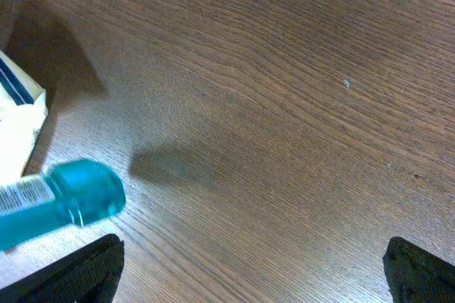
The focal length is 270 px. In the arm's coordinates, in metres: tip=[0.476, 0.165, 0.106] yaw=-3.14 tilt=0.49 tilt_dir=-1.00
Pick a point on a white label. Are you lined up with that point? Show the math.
White label: pixel (11, 198)
Going straight down, the gripper lands at: (294, 195)
Offset right in the picture ≈ -0.157 m
Offset up in the picture ≈ 0.003 m
Picture right, in the arm's axes = (cos(yaw), sin(yaw)) = (cos(-3.14), sin(-3.14)) = (-1.000, -0.002)
Picture up, in the arm's axes = (-sin(yaw), cos(yaw)) = (0.002, -1.000)
Move = offset right × picture right + offset up × picture up = -0.157 × (-1.000, -0.002) + 0.003 × (0.002, -1.000) = (0.157, -0.003) m
Target = tip + move = (0.476, 0.165) + (0.157, -0.003) = (0.633, 0.162) m
Length of the move = √(0.157² + (-0.003)²) = 0.157 m
Lined up (within 0.02 m)? 0.157 ≥ 0.02, so no
